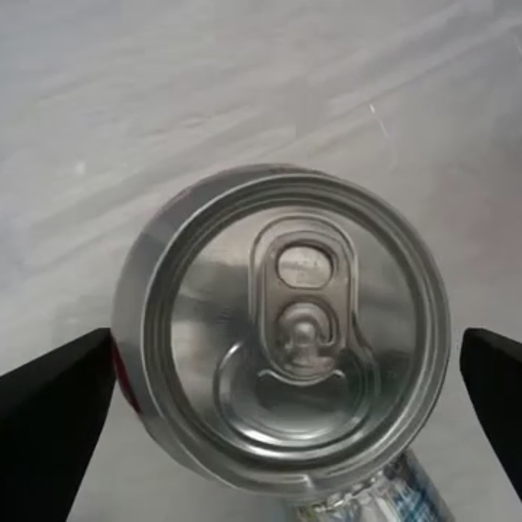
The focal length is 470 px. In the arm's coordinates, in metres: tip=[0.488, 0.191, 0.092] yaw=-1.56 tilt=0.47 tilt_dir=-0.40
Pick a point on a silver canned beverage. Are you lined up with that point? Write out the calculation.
Silver canned beverage: at (282, 325)
Spot straight below the gripper: (285, 347)
Gap right in the picture ≈ -0.006 m
Gap up in the picture ≈ 0.006 m
Picture right, in the arm's axes = (cos(yaw), sin(yaw)) = (cos(-1.56), sin(-1.56)) = (0.011, -1.000)
Picture up, in the arm's axes = (-sin(yaw), cos(yaw)) = (1.000, 0.011)
Move = gap right × picture right + gap up × picture up = -0.006 × (0.011, -1.000) + 0.006 × (1.000, 0.011) = (0.006, 0.006) m
Target = tip + move = (0.488, 0.191) + (0.006, 0.006) = (0.494, 0.197) m
Length of the move = √(0.006² + 0.006²) = 0.008 m
Lined up (within 0.02 m)? 0.008 < 0.02, so yes
